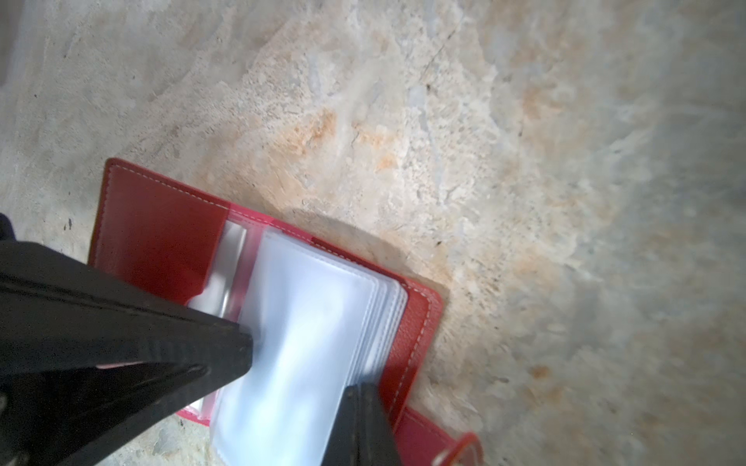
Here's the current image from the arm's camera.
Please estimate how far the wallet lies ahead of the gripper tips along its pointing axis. 52 millimetres.
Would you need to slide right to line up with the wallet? No.
